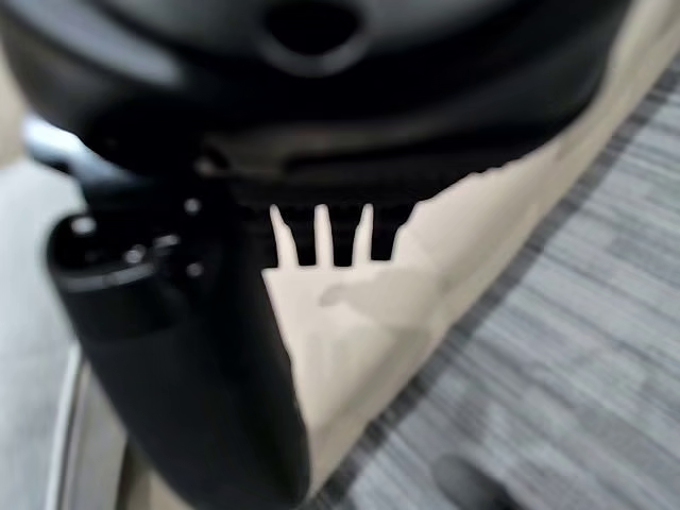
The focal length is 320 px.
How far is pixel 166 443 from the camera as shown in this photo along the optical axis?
7.6 centimetres

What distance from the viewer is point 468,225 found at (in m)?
0.294

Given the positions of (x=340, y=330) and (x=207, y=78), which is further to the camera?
(x=340, y=330)

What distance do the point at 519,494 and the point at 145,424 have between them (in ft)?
2.185

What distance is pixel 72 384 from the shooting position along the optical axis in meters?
0.211

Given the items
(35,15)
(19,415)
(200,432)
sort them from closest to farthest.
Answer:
1. (35,15)
2. (200,432)
3. (19,415)

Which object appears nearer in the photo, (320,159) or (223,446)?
(320,159)

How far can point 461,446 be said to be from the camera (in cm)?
57.8

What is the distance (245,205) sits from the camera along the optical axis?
0.252 ft

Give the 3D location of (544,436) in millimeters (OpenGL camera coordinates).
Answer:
(345, -287, -536)

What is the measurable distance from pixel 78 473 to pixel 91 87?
25.6 centimetres

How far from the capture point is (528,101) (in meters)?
0.050

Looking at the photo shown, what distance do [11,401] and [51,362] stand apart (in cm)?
2.7

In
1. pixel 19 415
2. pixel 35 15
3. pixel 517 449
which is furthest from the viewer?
pixel 517 449

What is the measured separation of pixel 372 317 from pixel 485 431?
1.473ft

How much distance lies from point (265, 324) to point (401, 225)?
68 millimetres

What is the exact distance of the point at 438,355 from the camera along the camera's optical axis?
0.634m

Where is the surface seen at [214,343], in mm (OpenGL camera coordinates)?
(-27, -17, -68)

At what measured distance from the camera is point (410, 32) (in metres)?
0.043

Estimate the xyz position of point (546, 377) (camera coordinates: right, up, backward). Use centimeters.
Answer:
(36.5, -19.7, -56.2)

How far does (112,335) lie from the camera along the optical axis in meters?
0.061

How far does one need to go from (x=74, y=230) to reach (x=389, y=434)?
26.58 inches

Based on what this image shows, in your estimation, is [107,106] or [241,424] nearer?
[107,106]
